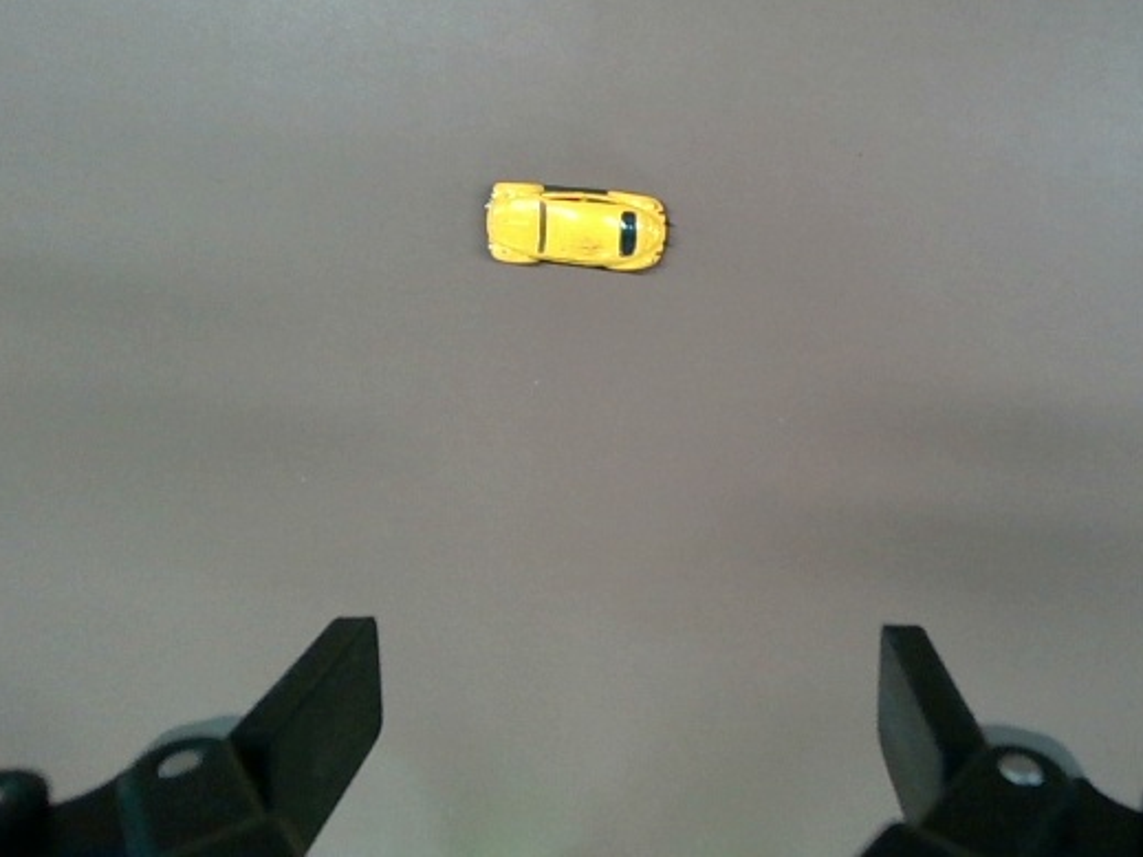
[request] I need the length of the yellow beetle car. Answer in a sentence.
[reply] In real life, the yellow beetle car is about 10.4 cm long.
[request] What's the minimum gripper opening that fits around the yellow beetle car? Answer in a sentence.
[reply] The width of the yellow beetle car is 4.2 cm.
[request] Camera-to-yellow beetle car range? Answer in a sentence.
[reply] In this image, the depth of the yellow beetle car is roughly 49.4 cm.
